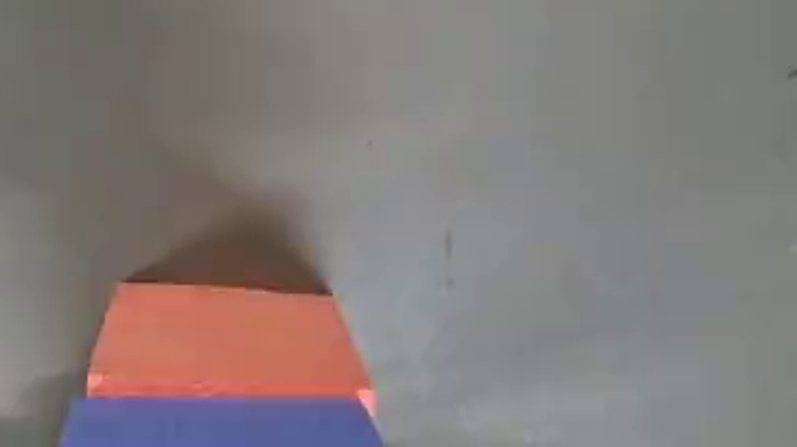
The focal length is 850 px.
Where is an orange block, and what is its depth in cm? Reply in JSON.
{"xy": [176, 340], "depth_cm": 19.5}
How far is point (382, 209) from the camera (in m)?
0.228
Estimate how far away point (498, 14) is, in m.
0.214
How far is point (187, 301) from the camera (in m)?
0.220
